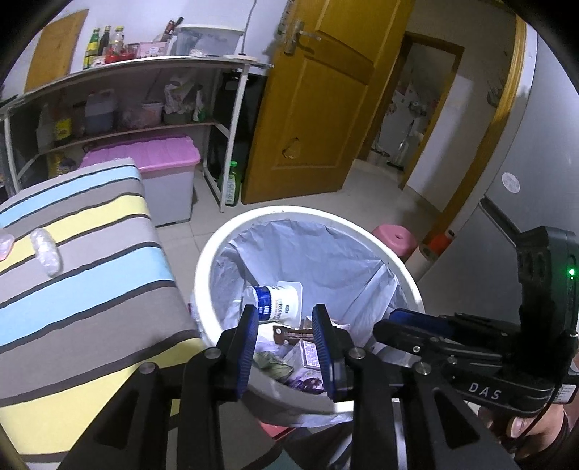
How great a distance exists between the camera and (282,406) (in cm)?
12.4

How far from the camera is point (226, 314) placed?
29.8 cm

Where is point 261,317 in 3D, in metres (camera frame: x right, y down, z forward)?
(-0.032, 0.080, 0.265)

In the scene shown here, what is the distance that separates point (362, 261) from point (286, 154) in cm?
94.8

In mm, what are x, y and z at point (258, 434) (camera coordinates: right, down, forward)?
(-19, 117, 107)

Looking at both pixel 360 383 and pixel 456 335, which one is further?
pixel 456 335

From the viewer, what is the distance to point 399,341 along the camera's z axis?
13.1 centimetres

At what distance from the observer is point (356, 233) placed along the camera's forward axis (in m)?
0.29

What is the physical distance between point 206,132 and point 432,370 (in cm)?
137.5

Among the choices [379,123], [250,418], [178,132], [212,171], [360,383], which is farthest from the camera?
[379,123]

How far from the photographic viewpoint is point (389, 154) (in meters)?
2.90

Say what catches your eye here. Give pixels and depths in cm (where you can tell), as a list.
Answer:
- pale grey-blue liner bag [318,253]: 31.6 cm
- shelf rack [119,98]
- white bin [232,253]: 24.2 cm
- striped table [91,289]
- yellow door [315,119]: 101.0 cm
- green-ish packet [271,363]: 21.1 cm

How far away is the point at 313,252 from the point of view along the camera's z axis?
1.037 feet

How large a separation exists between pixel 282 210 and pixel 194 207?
35.79 inches

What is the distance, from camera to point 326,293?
32.8 centimetres

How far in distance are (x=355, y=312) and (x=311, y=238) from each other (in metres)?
0.12

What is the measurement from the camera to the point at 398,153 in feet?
9.82

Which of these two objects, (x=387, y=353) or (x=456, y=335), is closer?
(x=456, y=335)
